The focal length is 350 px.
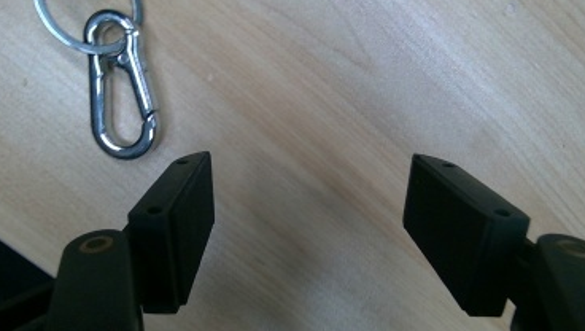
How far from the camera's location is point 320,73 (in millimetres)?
122

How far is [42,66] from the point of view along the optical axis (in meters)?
0.114

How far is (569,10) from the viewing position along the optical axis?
0.125 m

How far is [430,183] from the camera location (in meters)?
0.091

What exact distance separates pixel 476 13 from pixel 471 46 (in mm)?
11

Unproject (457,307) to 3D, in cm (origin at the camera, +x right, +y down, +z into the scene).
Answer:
(6.6, 5.7, 14.0)

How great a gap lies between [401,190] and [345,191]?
0.021m

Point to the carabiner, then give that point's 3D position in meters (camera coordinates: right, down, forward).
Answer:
(120, 94), at (-0.060, -0.025, 0.117)

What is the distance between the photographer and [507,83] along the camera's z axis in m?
0.127

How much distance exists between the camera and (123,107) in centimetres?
11.8

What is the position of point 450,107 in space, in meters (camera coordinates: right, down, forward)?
(0.057, -0.021, 0.127)

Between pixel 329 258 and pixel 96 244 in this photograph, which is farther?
pixel 329 258

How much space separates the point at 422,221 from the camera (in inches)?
3.74

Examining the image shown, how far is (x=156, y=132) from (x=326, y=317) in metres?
0.095

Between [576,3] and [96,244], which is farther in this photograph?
[576,3]

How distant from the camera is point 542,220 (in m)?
0.137

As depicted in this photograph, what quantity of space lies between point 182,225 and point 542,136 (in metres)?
0.133

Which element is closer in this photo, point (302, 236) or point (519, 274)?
point (519, 274)
